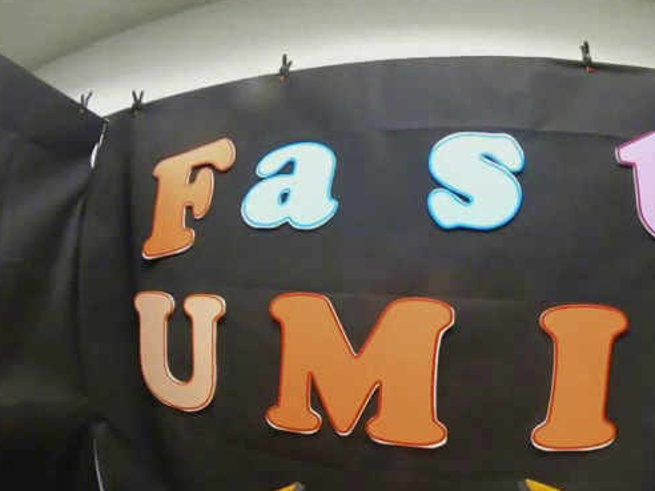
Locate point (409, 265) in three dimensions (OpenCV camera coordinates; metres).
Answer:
(0.150, 0.041, 0.774)

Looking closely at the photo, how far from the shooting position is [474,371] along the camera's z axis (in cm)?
67.5

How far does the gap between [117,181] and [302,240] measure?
2.110 ft

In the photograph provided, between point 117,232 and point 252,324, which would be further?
point 117,232

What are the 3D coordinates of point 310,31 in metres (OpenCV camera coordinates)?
(-0.086, -0.766, 1.194)

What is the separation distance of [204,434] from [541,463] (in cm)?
69.2

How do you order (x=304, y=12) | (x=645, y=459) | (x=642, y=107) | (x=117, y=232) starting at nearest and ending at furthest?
(x=645, y=459), (x=642, y=107), (x=117, y=232), (x=304, y=12)

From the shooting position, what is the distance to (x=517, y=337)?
669 millimetres

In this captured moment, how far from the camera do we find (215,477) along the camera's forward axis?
0.79 meters

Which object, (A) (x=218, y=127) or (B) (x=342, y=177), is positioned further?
(A) (x=218, y=127)

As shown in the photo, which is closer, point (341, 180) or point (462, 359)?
point (462, 359)

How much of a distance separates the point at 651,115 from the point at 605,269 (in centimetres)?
45.8

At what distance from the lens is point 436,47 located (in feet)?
3.34

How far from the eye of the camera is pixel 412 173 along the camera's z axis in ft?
2.75

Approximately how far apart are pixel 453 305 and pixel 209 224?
1.899ft

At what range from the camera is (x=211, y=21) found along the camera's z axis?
142.4 cm

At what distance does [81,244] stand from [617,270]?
4.230 ft

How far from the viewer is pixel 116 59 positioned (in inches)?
62.79

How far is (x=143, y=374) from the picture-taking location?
3.044 ft

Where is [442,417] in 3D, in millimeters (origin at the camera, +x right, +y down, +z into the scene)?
(194, 338, 668)

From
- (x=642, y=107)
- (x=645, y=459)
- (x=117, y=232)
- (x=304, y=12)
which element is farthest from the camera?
(x=304, y=12)

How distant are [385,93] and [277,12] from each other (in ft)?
2.39

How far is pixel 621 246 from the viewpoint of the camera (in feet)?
2.15
